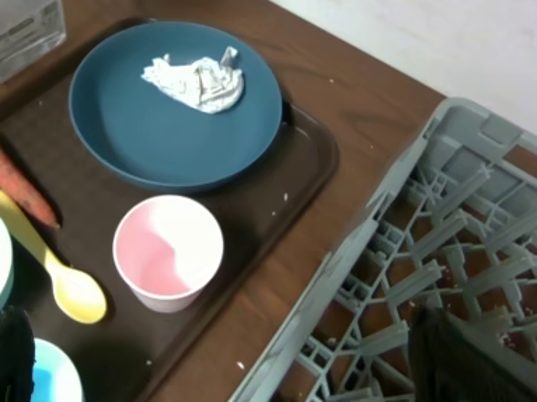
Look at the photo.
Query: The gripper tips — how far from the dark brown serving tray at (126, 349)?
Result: 289 millimetres
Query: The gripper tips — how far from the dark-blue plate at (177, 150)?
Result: 367 millimetres
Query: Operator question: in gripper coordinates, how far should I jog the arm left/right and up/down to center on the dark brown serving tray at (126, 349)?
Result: left by 68 millimetres, down by 200 millimetres
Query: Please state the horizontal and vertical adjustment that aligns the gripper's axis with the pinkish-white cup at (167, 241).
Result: left by 38 millimetres, down by 133 millimetres
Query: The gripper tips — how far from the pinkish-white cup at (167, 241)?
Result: 285 millimetres
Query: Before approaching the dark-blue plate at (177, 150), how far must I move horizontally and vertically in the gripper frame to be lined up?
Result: left by 37 millimetres, down by 92 millimetres
